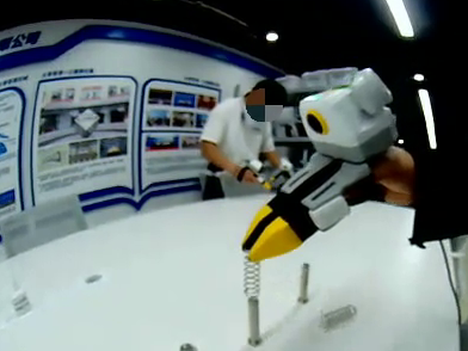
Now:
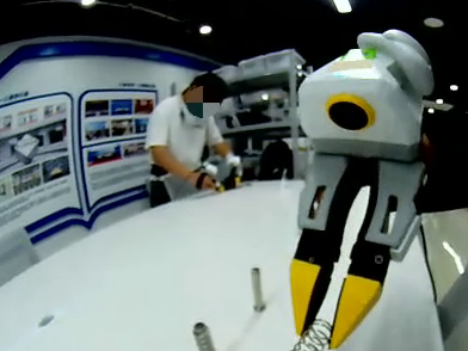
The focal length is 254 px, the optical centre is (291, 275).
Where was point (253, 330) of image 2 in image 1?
[293, 319]
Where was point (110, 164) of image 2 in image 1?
[167, 152]
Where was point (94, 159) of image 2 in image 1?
[152, 145]
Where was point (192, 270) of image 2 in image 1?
[243, 260]
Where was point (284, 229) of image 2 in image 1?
[332, 239]
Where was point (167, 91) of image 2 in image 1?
[231, 92]
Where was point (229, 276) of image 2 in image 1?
[277, 270]
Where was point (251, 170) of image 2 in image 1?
hidden
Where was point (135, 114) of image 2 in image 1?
[197, 108]
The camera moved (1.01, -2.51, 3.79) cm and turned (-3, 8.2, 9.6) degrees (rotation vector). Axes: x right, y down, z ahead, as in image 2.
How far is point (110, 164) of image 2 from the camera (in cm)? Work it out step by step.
In image 1: (167, 152)
Lens distortion: too large to triangulate
Estimated depth ~ 171.0 cm
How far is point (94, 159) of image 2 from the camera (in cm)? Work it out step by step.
In image 1: (152, 145)
Lens distortion: too large to triangulate
Estimated depth ~ 153.6 cm
